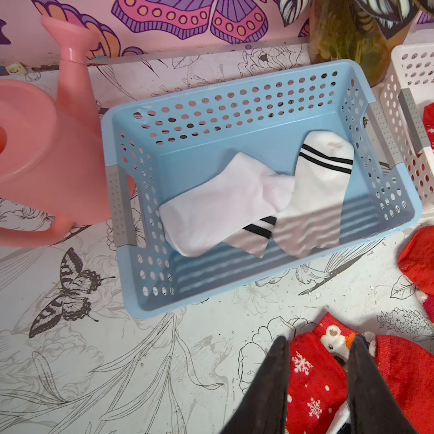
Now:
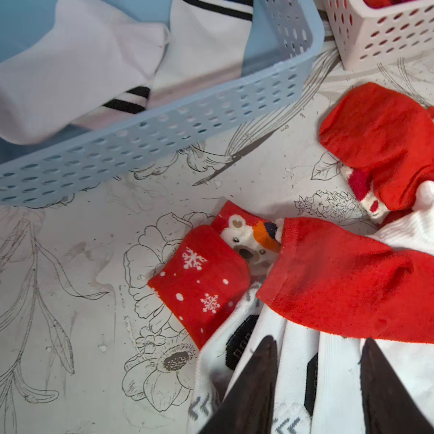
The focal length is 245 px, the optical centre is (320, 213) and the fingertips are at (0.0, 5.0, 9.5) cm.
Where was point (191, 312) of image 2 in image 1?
[297, 414]
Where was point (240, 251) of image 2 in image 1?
[335, 359]
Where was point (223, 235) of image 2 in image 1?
[322, 342]
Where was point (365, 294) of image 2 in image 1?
out of view
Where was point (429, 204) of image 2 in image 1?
out of view
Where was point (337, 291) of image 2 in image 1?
[430, 413]
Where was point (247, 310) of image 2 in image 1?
[347, 419]
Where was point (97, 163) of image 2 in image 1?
[234, 273]
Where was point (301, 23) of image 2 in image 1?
[403, 197]
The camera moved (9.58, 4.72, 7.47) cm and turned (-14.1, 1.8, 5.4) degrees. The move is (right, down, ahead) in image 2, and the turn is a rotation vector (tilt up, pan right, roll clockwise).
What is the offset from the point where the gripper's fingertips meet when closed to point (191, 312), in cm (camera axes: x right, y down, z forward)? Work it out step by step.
Match in image 1: (297, 414)
Lens distortion: small
Corrected for the turn = (297, 414) rotated by (14.1, -1.8, -5.4) degrees = (307, 330)
Parallax in x = 307 - 191 = 116 px
Pixels from centre = 307 - 320 = -13 px
Depth = (focal length * move right - pixels from centre * move ahead) / parallax = (245 * 9.58 - (-13) * 7.47) / 116 = (2347.1 - (-97.11)) / 116 = 2444.21 / 116 = 21.1 cm
Right of the camera ~ -11.1 cm
Down from the camera ~ 8.1 cm
From the fingertips = (right, down, depth) - fingertips = (-11.1, 8.1, 21.1) - (0.0, 5.0, 9.5) = (-11.1, 3.1, 11.6) cm
If I closed now, would that point be between the fingertips? no
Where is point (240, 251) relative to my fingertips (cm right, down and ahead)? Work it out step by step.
Match in image 1: (335, 359)
Lens distortion: small
Corrected for the turn = (335, 359) rotated by (14.1, -1.8, -5.4) degrees = (336, 285)
Parallax in x = 336 - 240 = 96 px
Pixels from centre = 336 - 320 = 16 px
Depth = (focal length * move right - pixels from centre * move ahead) / parallax = (245 * 9.58 - 16 * 7.47) / 96 = (2347.1 - 119.52) / 96 = 2227.58 / 96 = 23.2 cm
Right of the camera = (x - centre x) * depth / focal length = (240 - 320) * 23.2 / 245 = -7.6 cm
Down from the camera = (y - centre y) * depth / focal length = (251 - 213) * 23.2 / 245 = 3.6 cm
From the fingertips = (right, down, depth) - fingertips = (-7.6, 3.6, 23.2) - (0.0, 5.0, 9.5) = (-7.6, -1.4, 13.7) cm
If I closed now, would that point be between the fingertips? no
